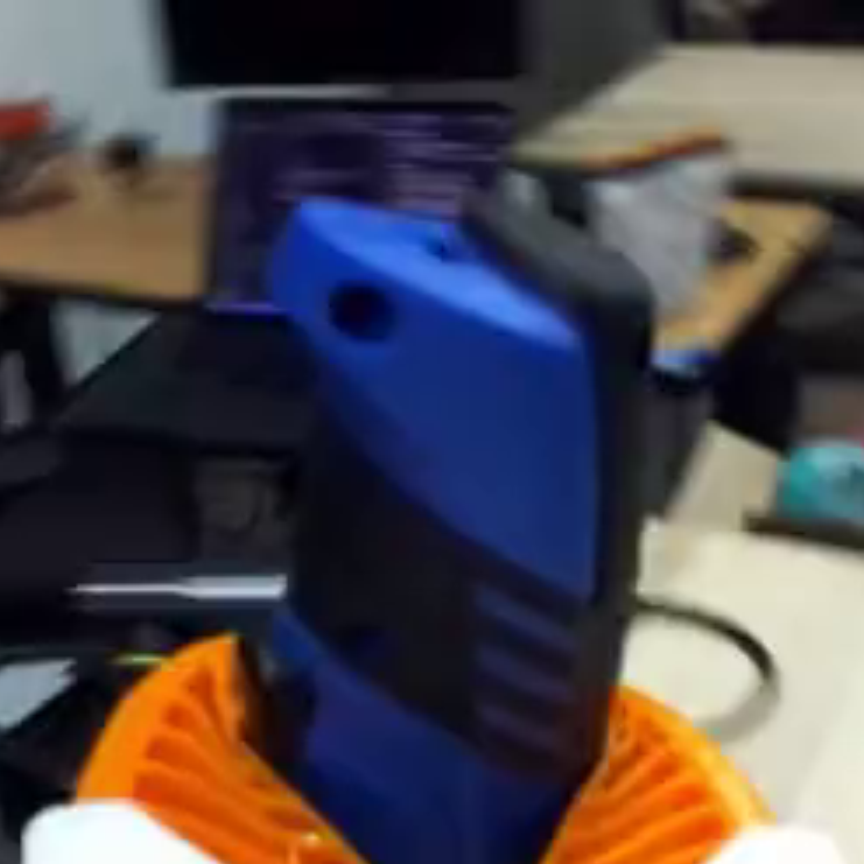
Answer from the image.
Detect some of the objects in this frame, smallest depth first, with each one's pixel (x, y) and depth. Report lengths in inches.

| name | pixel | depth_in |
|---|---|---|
| laptop | [229, 372] | 47.4 |
| black monitor | [271, 155] | 48.9 |

